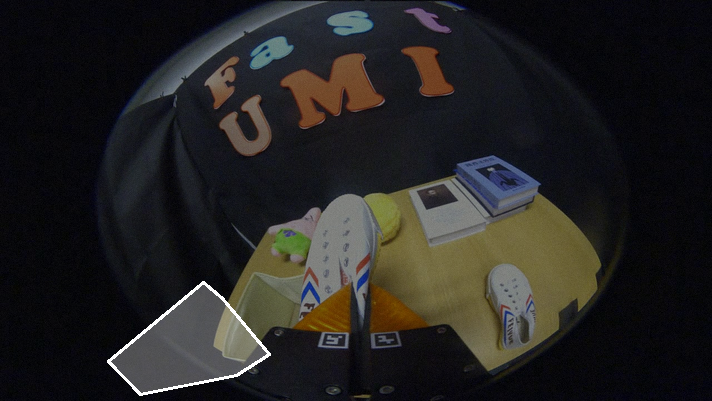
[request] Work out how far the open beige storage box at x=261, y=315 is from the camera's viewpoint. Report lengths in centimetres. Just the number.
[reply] 25.9
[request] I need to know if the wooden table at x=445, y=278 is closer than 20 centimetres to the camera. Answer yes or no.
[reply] No.
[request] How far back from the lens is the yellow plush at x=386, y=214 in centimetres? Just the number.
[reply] 45.1
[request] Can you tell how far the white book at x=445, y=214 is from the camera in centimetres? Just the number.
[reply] 45.3
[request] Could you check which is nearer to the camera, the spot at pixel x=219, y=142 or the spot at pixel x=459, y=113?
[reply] spot at pixel x=459, y=113
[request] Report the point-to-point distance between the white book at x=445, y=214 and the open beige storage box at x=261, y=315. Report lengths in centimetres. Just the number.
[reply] 51.5
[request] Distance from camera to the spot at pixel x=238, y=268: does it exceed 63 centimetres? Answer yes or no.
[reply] Yes.
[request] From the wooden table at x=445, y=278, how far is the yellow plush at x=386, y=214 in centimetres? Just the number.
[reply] 22.5
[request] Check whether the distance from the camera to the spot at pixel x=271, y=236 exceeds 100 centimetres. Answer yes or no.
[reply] No.
